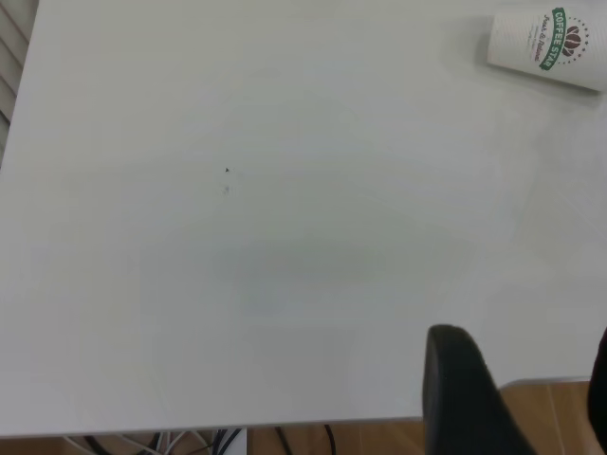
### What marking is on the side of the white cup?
It has a printed logo with a green banner reading "Coffee Star" and a dark round emblem.

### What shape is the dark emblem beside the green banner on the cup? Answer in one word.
Round

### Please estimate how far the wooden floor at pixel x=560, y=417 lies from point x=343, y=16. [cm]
78.7

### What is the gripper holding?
Nothing

